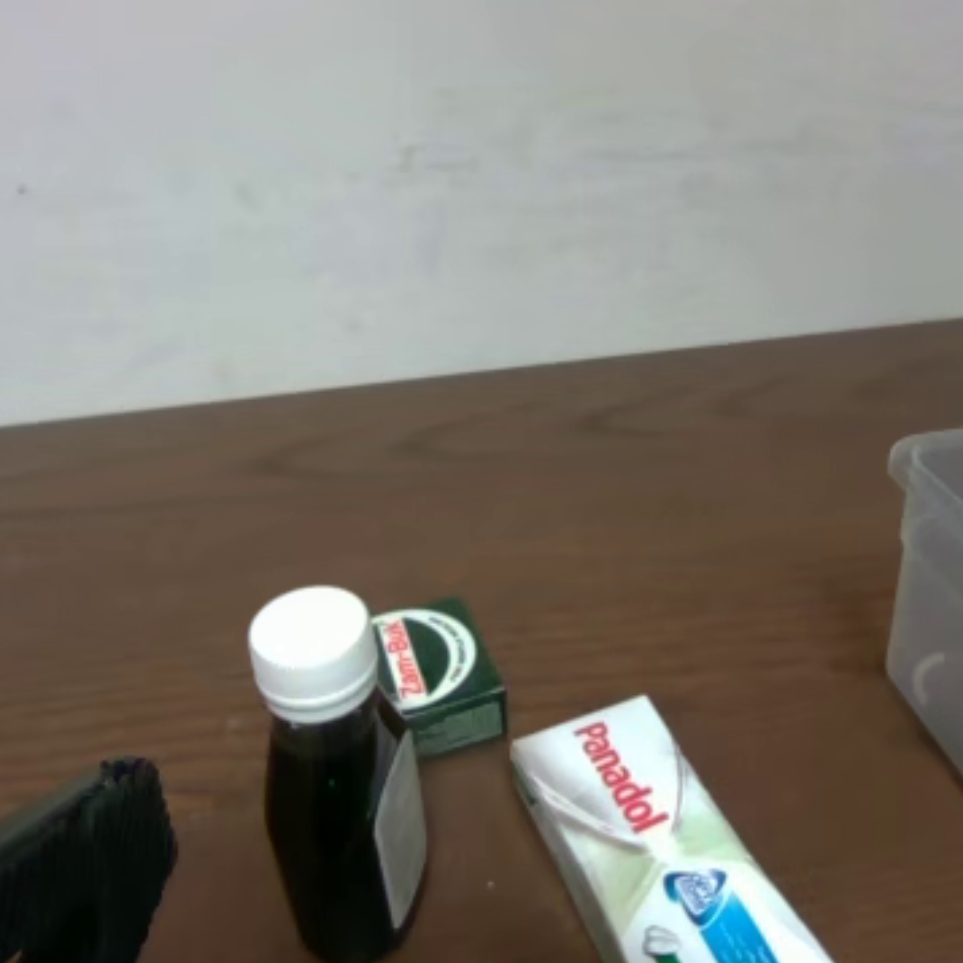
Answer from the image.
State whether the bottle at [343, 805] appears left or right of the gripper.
left
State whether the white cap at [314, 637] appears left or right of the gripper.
left
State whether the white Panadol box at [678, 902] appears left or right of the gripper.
right
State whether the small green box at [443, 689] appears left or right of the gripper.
left
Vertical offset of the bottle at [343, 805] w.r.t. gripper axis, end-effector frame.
down by 9.6cm
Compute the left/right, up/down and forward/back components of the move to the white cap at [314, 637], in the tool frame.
left by 5.8cm; down by 5.1cm; forward by 9.9cm
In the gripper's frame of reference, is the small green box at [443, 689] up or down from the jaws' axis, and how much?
down by 13.0cm
